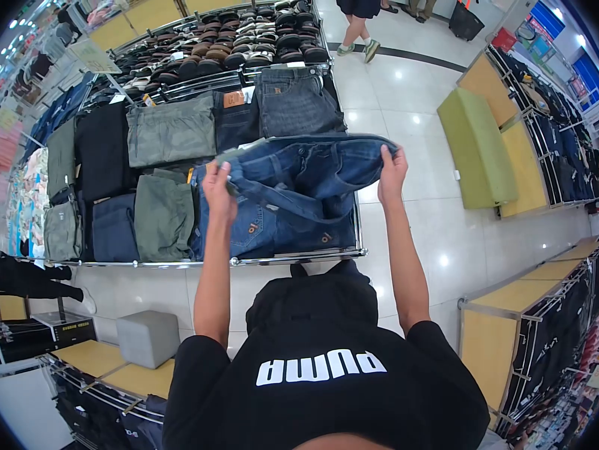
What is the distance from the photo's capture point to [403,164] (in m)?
0.438

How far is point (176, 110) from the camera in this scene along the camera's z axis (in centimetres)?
65.1

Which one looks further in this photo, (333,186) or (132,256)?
(132,256)

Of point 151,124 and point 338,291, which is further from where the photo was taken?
point 151,124

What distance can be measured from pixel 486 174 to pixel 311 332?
1.684 meters

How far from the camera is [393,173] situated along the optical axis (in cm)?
44.0

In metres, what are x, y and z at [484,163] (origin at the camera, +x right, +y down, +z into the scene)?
(1.359, -0.449, 1.232)

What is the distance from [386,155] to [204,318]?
1.618ft

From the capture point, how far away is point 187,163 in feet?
2.519

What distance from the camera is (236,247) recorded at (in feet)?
2.211

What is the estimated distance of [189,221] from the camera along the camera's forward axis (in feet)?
2.280

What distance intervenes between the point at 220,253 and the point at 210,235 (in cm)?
3.9

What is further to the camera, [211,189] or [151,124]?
[151,124]

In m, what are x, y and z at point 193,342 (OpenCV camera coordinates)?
(-0.184, 0.204, 0.332)

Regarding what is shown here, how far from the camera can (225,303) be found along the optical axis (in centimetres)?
41.8

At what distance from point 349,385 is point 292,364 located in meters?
0.093

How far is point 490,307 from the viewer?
1.026 m

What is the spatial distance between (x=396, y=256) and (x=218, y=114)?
74.8cm

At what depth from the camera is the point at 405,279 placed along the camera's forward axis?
41.0 centimetres

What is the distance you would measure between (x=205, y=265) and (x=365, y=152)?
0.403 m

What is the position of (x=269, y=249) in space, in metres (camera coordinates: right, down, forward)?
(-0.090, 0.074, 0.683)

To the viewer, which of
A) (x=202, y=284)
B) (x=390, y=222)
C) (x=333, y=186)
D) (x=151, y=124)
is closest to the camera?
(x=202, y=284)

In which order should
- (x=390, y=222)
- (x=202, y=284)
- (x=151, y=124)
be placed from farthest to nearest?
(x=151, y=124)
(x=390, y=222)
(x=202, y=284)
